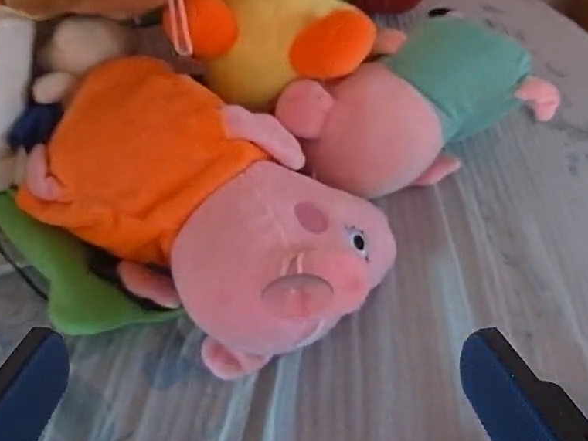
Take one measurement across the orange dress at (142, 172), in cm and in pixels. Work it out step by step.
True size ≈ 9.9 cm
Opposite edges: (100, 246), (196, 82)
Size in the image = √((196 - 100)² + (246 - 82)²) = 190 px
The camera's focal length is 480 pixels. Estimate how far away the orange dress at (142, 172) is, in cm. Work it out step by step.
Distance = focal length × true size / size in the image = 480 × 9.9 / 190 = 25.0 cm
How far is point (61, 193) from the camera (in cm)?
22.2
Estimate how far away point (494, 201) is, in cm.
30.8
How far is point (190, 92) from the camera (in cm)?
24.3
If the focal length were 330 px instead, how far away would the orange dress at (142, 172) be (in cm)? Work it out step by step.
Distance = focal length × true size / size in the image = 330 × 9.9 / 190 = 17.2 cm
